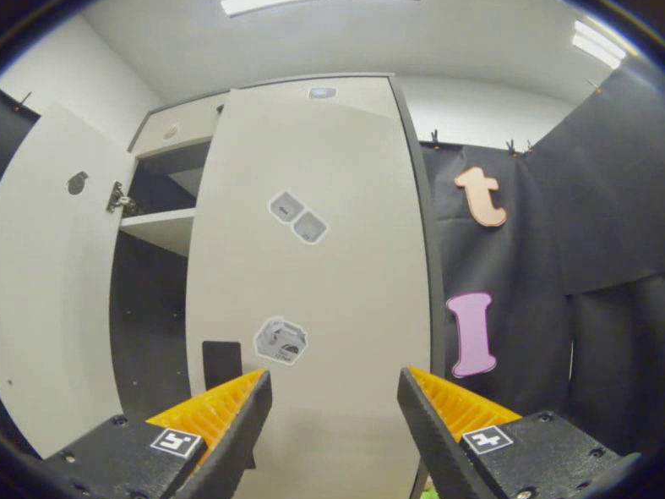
How far away from the viewer does pixel (295, 287) sit, in centimeters?

26.9 cm

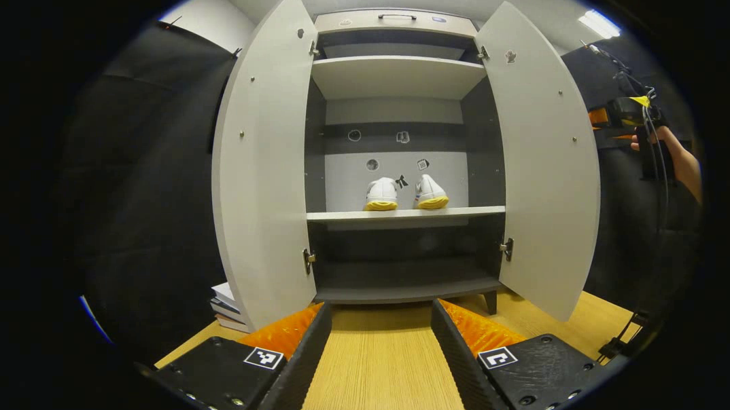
How far away from the viewer does pixel (278, 81) sit, in centimeters?

29.3 cm

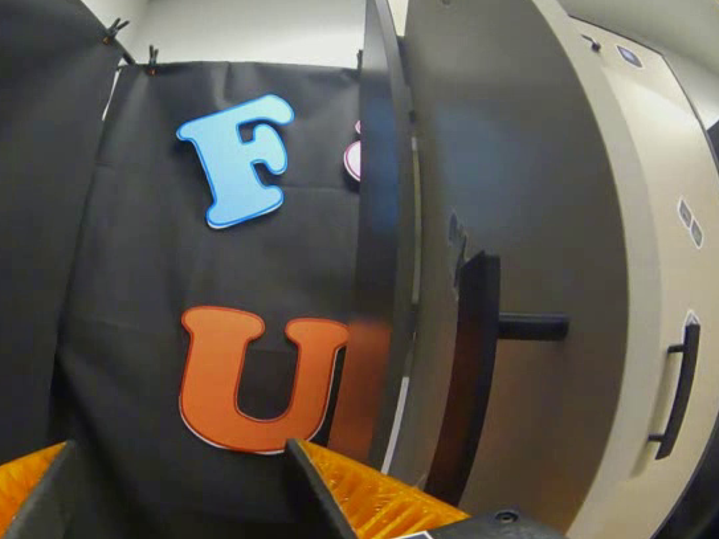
How far away from the viewer does pixel (175, 37) sit, in centimeters?

144.1 cm

